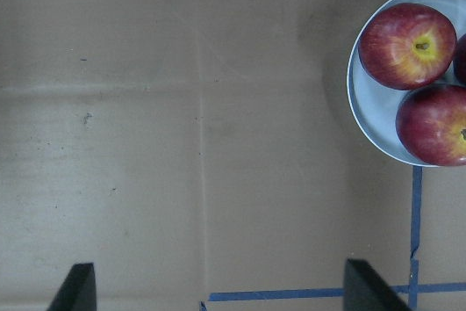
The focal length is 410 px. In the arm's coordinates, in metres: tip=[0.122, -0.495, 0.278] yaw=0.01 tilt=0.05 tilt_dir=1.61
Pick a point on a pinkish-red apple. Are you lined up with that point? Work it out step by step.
Pinkish-red apple: at (408, 40)
Where the gripper would land: (200, 164)
Gap right in the picture ~ 0.180 m
Gap up in the picture ~ 0.116 m
Picture right, in the arm's axes = (cos(yaw), sin(yaw)) = (cos(0.01), sin(0.01)) = (1.000, 0.010)
Picture up, in the arm's axes = (-sin(yaw), cos(yaw)) = (-0.010, 1.000)
Move = gap right * picture right + gap up * picture up = 0.180 * (1.000, 0.010) + 0.116 * (-0.010, 1.000) = (0.179, 0.118) m
New position = tip + move = (0.122, -0.495) + (0.179, 0.118) = (0.301, -0.377) m
Distance to move = sqrt(0.179**2 + 0.118**2) = 0.214 m
Lined up (within 0.02 m)? 0.214 >= 0.02, so no
